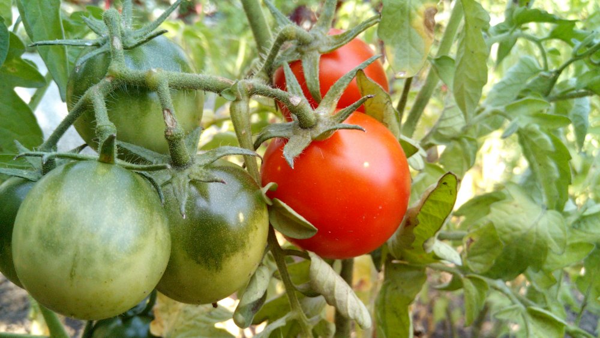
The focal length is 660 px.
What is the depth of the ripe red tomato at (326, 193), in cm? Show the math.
Opposite edges: (270, 197), (404, 152)
True span ≈ 5.4 cm
Span in pixels = √((404 - 270)² + (197 - 152)²) = 141 px
Depth = focal length × true span / span in pixels = 660 × 5.4 / 141 = 25.3 cm
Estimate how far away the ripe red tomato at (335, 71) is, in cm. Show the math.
Opposite edges: (275, 102), (382, 64)
True span ≈ 5.0 cm
Span in pixels = √((382 - 275)² + (102 - 64)²) = 114 px
Depth = focal length × true span / span in pixels = 660 × 5.0 / 114 = 28.9 cm
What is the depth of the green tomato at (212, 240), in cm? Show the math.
Opposite edges: (213, 163), (212, 303)
True span ≈ 4.8 cm
Span in pixels = √((213 - 212)² + (303 - 163)²) = 140 px
Depth = focal length × true span / span in pixels = 660 × 4.8 / 140 = 22.6 cm
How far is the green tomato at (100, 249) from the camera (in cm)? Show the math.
Opposite edges: (11, 239), (170, 239)
True span ≈ 4.7 cm
Span in pixels = 170 - 11 = 159 px
Depth = focal length × true span / span in pixels = 660 × 4.7 / 159 = 19.5 cm
